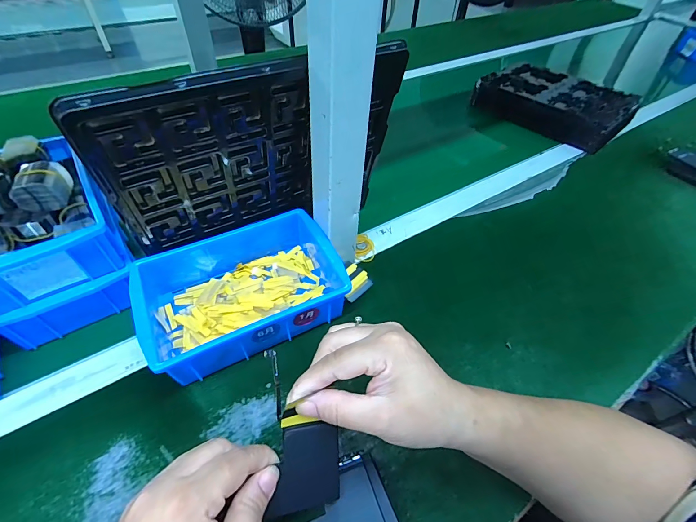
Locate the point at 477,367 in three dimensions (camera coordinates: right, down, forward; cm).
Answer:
(14.0, 11.4, 36.5)

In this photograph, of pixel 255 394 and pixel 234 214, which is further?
pixel 234 214

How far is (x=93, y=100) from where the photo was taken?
0.739ft

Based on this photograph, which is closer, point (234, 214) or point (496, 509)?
point (496, 509)

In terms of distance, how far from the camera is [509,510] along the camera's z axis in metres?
0.28

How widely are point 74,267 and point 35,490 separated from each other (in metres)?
0.19

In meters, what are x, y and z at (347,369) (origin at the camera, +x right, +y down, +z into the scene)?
(-0.001, 0.067, 0.209)

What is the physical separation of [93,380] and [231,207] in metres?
0.22

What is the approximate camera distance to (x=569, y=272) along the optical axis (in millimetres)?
458

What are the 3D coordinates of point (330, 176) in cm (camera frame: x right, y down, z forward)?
(-1.7, -8.1, 32.6)

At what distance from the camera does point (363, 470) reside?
25.9cm

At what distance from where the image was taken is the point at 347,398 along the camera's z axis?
0.21 m

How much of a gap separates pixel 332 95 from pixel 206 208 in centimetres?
18.6

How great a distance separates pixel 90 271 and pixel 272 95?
0.25 metres

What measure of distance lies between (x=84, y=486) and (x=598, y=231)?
71.2cm

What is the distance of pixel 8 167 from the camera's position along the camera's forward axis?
361mm

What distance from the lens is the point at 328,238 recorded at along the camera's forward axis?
0.39 m

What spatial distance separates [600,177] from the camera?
0.64 metres

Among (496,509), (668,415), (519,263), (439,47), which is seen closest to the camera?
(496,509)

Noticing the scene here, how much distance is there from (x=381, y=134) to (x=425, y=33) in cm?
143.4

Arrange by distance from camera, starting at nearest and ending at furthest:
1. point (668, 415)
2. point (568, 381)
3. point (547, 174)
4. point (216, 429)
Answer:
point (216, 429) → point (568, 381) → point (547, 174) → point (668, 415)

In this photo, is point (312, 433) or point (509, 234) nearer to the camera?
point (312, 433)

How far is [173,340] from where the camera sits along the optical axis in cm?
35.8
